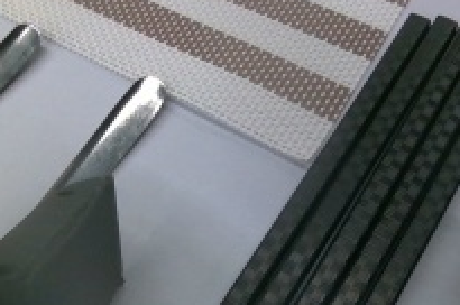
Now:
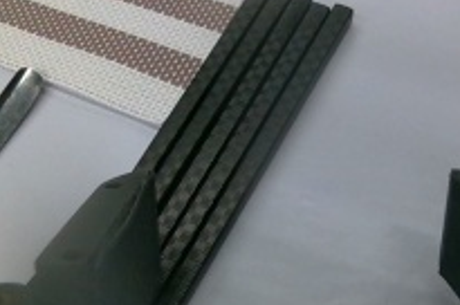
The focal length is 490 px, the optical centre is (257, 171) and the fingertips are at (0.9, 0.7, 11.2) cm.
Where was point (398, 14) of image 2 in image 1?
out of view
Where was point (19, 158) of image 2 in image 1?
[135, 182]
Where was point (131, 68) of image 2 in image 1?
[267, 90]
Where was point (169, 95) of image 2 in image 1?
[313, 126]
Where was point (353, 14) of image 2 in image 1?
out of view
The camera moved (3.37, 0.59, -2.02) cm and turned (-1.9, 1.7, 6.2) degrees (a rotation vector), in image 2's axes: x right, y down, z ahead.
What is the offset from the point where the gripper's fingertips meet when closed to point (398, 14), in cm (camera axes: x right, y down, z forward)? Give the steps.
In image 1: out of view, so can't triangulate
Depth ≈ 14.9 cm
Right of the camera = (x - centre x) · depth / focal length = (398 - 257) · 14.9 / 490 = 4.3 cm
Down from the camera = (y - centre y) · depth / focal length = (14 - 171) · 14.9 / 490 = -4.8 cm
From the fingertips = (right, down, depth) - fingertips = (4.3, -4.8, 14.9) - (0.9, 0.7, 11.2) = (3.4, -5.5, 3.7) cm
Would the fingertips close on that exact spot? no
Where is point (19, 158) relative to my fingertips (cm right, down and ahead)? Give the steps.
In image 1: (135, 182)
Lens distortion: small
Corrected for the turn = (135, 182) rotated by (1.9, -1.7, -6.2) degrees = (121, 180)
Disparity in x = 121 - 19 = 102 px
Pixels from centre = 121 - 257 = -136 px
Depth = (focal length · move right - pixels from centre · move ahead) / disparity = (490 · 3.37 - (-136) · (-2.02)) / 102 = (1651.3 - 274.72) / 102 = 1376.58 / 102 = 13.5 cm
Right of the camera = (x - centre x) · depth / focal length = (19 - 257) · 13.5 / 490 = -6.6 cm
Down from the camera = (y - centre y) · depth / focal length = (158 - 171) · 13.5 / 490 = -0.4 cm
From the fingertips = (right, down, depth) - fingertips = (-6.6, -0.4, 13.5) - (0.9, 0.7, 11.2) = (-7.5, -1.1, 2.3) cm
Would the fingertips close on that exact spot? no
